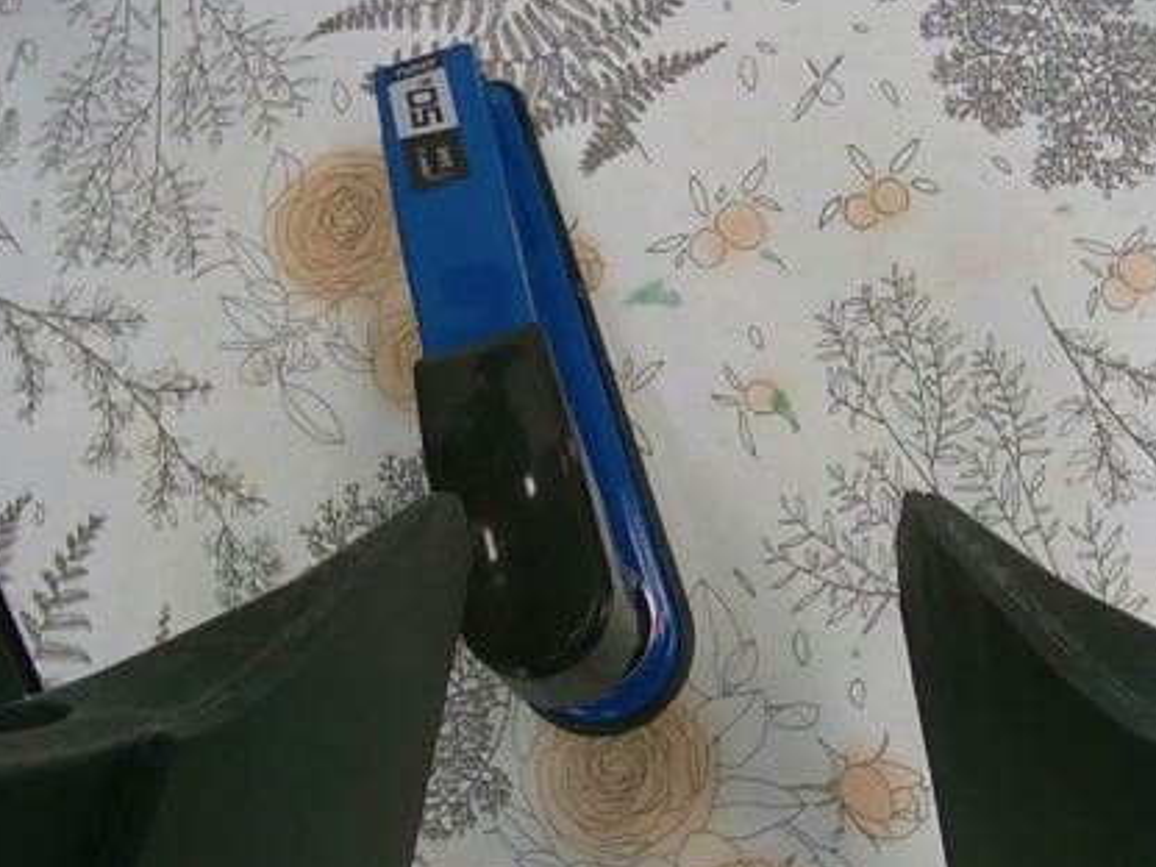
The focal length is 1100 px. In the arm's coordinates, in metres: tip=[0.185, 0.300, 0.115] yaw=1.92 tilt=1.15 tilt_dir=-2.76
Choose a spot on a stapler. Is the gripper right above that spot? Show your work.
Stapler: at (582, 623)
Spot straight below the gripper: (718, 585)
Error right in the image ≈ -0.018 m
Error up in the image ≈ -0.012 m
Image right, in the arm's axes = (cos(yaw), sin(yaw)) = (cos(1.92), sin(1.92)) = (-0.342, 0.940)
Image up, in the arm's axes = (-sin(yaw), cos(yaw)) = (-0.940, -0.342)
Move = error right * image right + error up * image up = -0.018 * (-0.342, 0.940) + (-0.012) * (-0.940, -0.342) = (0.017, -0.013) m
Goal = tip + move = (0.185, 0.300) + (0.017, -0.013) = (0.202, 0.287) m
Length of the move = sqrt(0.017^2 + (-0.013)^2) = 0.021 m
Lined up (within 0.02 m)? 0.021 >= 0.02, so no
